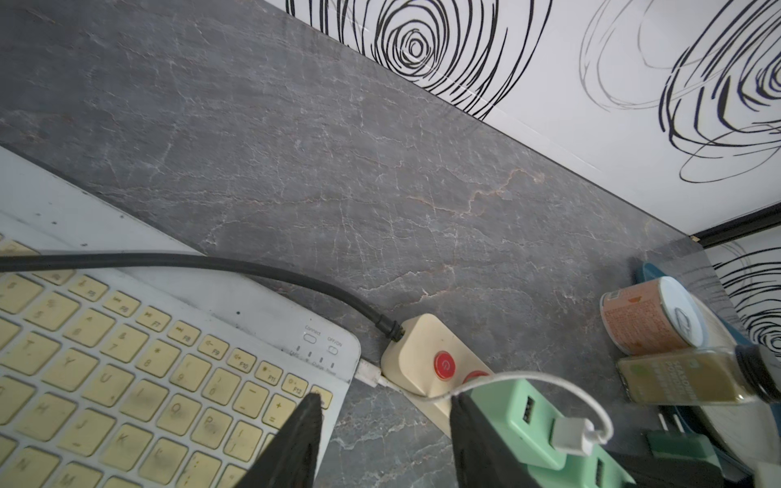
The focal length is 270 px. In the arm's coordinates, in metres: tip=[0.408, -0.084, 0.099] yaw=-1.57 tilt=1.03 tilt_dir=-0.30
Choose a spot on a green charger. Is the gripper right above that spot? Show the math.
Green charger: pixel (520, 406)
Spot straight below the gripper: (323, 401)
Offset right in the image: about 0.082 m
Offset up in the image: about -0.002 m
Image right, in the arm's axes = (cos(yaw), sin(yaw)) = (cos(-1.57), sin(-1.57)) = (0.001, -1.000)
Image up, in the arm's axes = (-sin(yaw), cos(yaw)) = (1.000, 0.001)
Move = offset right * image right + offset up * image up = 0.082 * (0.001, -1.000) + (-0.002) * (1.000, 0.001) = (-0.002, -0.082) m
New position = tip + move = (0.408, -0.084) + (-0.002, -0.082) = (0.406, -0.166) m
Distance to move = sqrt((-0.002)^2 + (-0.082)^2) = 0.082 m
Lined up (within 0.02 m)? 0.082 >= 0.02, so no
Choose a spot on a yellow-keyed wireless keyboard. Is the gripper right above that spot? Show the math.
Yellow-keyed wireless keyboard: pixel (126, 371)
Spot straight below the gripper: (323, 401)
Offset right in the image: about -0.100 m
Offset up in the image: about 0.012 m
Image right, in the arm's axes = (cos(yaw), sin(yaw)) = (cos(-1.57), sin(-1.57)) = (0.001, -1.000)
Image up, in the arm's axes = (-sin(yaw), cos(yaw)) = (1.000, 0.001)
Move = offset right * image right + offset up * image up = -0.100 * (0.001, -1.000) + 0.012 * (1.000, 0.001) = (0.012, 0.100) m
New position = tip + move = (0.408, -0.084) + (0.012, 0.100) = (0.420, 0.016) m
Distance to move = sqrt(0.012^2 + 0.100^2) = 0.101 m
Lined up (within 0.02 m)? 0.101 >= 0.02, so no
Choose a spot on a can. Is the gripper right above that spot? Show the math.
Can: pixel (643, 321)
Spot straight below the gripper: (323, 401)
Offset right in the image: about 0.331 m
Offset up in the image: about 0.071 m
Image right, in the arm's axes = (cos(yaw), sin(yaw)) = (cos(-1.57), sin(-1.57)) = (0.001, -1.000)
Image up, in the arm's axes = (-sin(yaw), cos(yaw)) = (1.000, 0.001)
Move = offset right * image right + offset up * image up = 0.331 * (0.001, -1.000) + 0.071 * (1.000, 0.001) = (0.071, -0.331) m
New position = tip + move = (0.408, -0.084) + (0.071, -0.331) = (0.479, -0.415) m
Distance to move = sqrt(0.071^2 + (-0.331)^2) = 0.339 m
Lined up (within 0.02 m)? 0.339 >= 0.02, so no
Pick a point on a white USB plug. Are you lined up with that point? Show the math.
White USB plug: pixel (570, 435)
Spot straight below the gripper: (323, 401)
Offset right in the image: about 0.100 m
Offset up in the image: about -0.013 m
Image right, in the arm's axes = (cos(yaw), sin(yaw)) = (cos(-1.57), sin(-1.57)) = (0.001, -1.000)
Image up, in the arm's axes = (-sin(yaw), cos(yaw)) = (1.000, 0.001)
Move = offset right * image right + offset up * image up = 0.100 * (0.001, -1.000) + (-0.013) * (1.000, 0.001) = (-0.013, -0.100) m
New position = tip + move = (0.408, -0.084) + (-0.013, -0.100) = (0.395, -0.184) m
Distance to move = sqrt((-0.013)^2 + (-0.100)^2) = 0.101 m
Lined up (within 0.02 m)? 0.101 >= 0.02, so no
